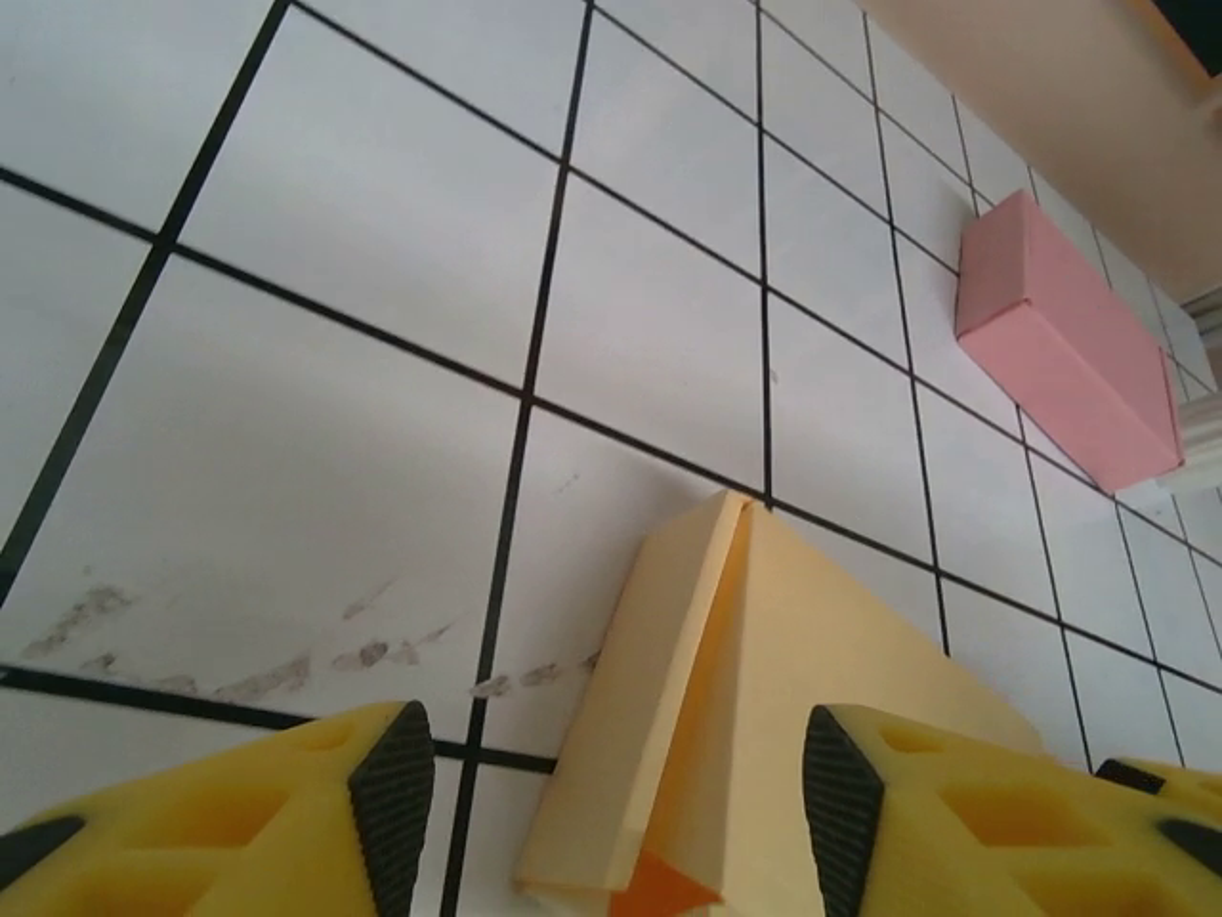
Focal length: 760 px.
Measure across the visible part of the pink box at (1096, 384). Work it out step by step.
Real span ≈ 17.7 cm
Edge pixels: (964, 235), (1170, 468)
Apparent span = sqrt((1170 - 964)^2 + (468 - 235)^2) = 311 px
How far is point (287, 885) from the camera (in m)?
0.056
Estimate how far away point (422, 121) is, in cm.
24.0
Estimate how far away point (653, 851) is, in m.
0.152
